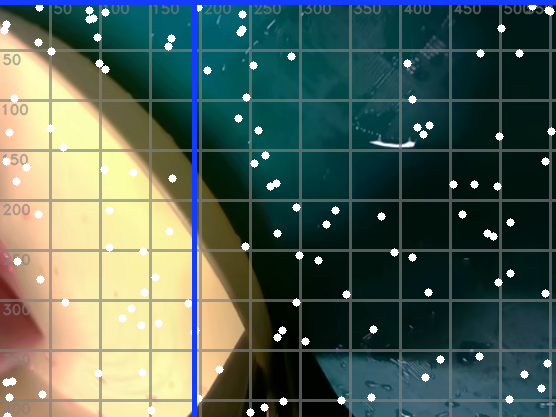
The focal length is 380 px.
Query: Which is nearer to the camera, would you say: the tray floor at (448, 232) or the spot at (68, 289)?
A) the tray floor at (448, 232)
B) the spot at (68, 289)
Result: A
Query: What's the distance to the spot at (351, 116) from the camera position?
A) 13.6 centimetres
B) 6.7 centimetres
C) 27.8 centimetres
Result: B
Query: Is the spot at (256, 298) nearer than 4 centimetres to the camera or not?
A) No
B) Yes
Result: A
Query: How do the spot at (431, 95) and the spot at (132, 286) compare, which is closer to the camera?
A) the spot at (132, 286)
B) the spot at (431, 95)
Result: B
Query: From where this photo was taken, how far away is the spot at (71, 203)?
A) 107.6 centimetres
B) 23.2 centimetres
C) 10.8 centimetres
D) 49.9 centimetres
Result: C
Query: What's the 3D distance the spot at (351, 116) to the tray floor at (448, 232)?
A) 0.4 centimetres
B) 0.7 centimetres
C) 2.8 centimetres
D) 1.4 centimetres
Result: C
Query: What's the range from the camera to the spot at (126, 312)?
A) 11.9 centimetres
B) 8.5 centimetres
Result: A
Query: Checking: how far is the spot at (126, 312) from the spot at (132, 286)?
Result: 1.3 centimetres.
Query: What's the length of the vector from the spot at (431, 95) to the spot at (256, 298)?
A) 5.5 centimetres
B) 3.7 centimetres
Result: A
